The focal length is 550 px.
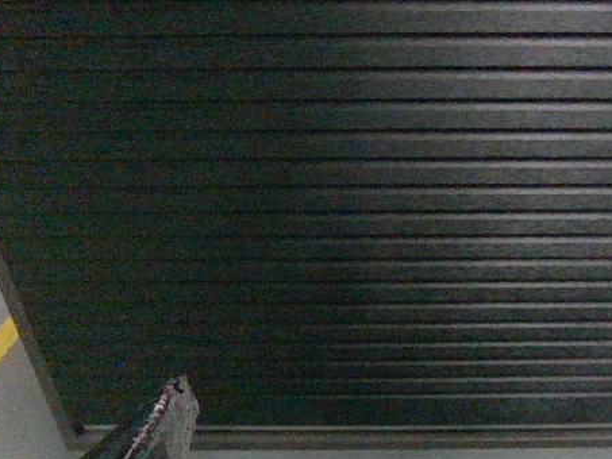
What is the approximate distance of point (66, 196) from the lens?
1.533 feet

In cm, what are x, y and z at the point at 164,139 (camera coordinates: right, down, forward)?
(-10.6, -6.7, 42.9)

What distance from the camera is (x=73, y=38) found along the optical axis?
1.356 feet

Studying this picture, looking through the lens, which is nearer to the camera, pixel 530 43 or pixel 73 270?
pixel 530 43

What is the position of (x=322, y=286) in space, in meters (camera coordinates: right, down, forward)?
(0.015, 0.051, 0.478)

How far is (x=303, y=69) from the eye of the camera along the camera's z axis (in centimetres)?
40.9

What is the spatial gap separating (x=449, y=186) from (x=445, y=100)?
66 millimetres

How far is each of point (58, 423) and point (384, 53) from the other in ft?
1.73

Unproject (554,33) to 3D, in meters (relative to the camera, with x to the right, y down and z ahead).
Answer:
(0.174, -0.138, 0.374)

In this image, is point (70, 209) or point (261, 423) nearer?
point (70, 209)

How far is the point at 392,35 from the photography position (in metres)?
0.39

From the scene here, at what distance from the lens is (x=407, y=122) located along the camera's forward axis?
1.368ft

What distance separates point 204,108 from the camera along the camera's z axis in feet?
1.39

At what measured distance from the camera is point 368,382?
0.54 meters

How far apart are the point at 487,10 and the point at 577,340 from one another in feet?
1.04

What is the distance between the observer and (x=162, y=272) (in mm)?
482

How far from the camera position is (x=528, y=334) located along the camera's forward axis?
493mm

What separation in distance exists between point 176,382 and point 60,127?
0.39m

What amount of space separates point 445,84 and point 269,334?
0.27m

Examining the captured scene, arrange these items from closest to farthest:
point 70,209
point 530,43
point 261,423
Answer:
point 530,43, point 70,209, point 261,423

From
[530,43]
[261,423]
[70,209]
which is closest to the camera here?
[530,43]

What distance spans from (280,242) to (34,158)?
0.675 feet

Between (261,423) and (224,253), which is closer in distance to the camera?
(224,253)
